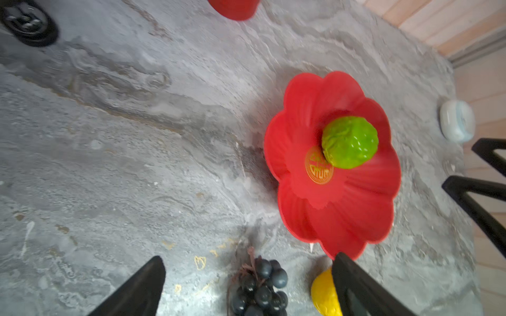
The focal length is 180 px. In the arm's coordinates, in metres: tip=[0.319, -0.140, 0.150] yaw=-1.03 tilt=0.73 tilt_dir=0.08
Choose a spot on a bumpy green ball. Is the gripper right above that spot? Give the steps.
Bumpy green ball: pixel (349, 141)
Where the gripper would land: (205, 226)
Error right in the picture ≈ 0.188 m
Error up in the picture ≈ 0.103 m
Picture right, in the arm's axes = (cos(yaw), sin(yaw)) = (cos(-1.03), sin(-1.03)) = (0.515, -0.857)
Picture up, in the arm's axes = (-sin(yaw), cos(yaw)) = (0.857, 0.515)
Move = error right × picture right + error up × picture up = 0.188 × (0.515, -0.857) + 0.103 × (0.857, 0.515) = (0.185, -0.108) m
New position = tip + move = (0.319, -0.140) + (0.185, -0.108) = (0.504, -0.248) m
Distance to move = √(0.185² + (-0.108)²) = 0.214 m
Lined up (within 0.02 m)? 0.214 ≥ 0.02, so no
